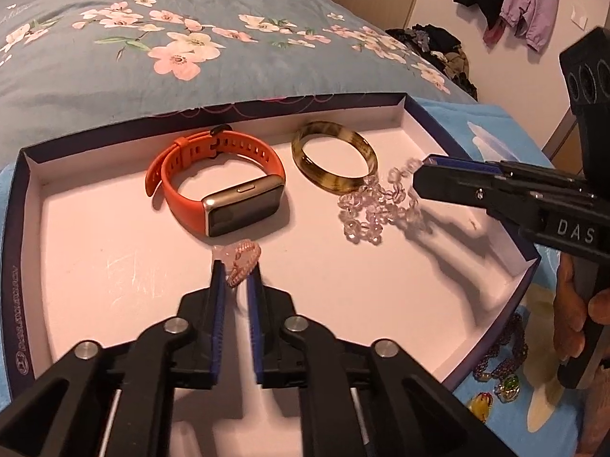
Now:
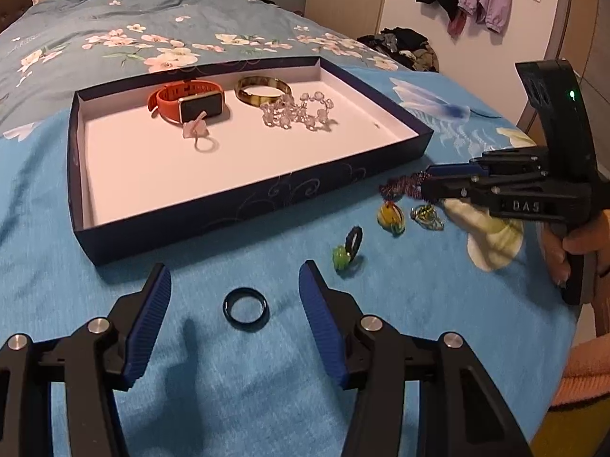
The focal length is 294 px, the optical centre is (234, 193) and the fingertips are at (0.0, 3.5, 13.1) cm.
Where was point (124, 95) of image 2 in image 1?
[107, 151]
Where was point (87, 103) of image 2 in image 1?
[44, 166]
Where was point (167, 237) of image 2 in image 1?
out of view
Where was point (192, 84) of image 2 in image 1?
[224, 137]
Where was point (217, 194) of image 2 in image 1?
out of view
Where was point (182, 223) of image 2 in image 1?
out of view
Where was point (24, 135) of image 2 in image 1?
out of view
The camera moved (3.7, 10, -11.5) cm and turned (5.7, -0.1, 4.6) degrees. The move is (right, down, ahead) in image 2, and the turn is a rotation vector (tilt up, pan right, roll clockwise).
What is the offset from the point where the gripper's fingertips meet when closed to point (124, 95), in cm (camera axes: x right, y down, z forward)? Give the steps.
Match in image 1: (107, 151)
Lens distortion: too large to triangulate
Depth by eye ~ 27.1 cm
Right of the camera ~ -11.2 cm
Down from the camera ~ -10.0 cm
Offset = (right, down, depth) - fingertips = (-11.2, -10.0, 27.1) - (0.0, 3.5, 13.1) = (-11.2, -13.5, 14.0) cm
Is that point where the fingertips would close? no
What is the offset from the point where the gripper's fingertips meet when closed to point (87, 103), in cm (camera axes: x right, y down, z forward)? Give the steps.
Match in image 1: (44, 166)
Lens distortion: too large to triangulate
Depth by eye ~ 25.7 cm
Right of the camera ~ -14.7 cm
Down from the camera ~ -9.1 cm
Offset = (right, down, depth) - fingertips = (-14.7, -9.1, 25.7) - (0.0, 3.5, 13.1) = (-14.7, -12.6, 12.6) cm
Is that point where the fingertips would close? no
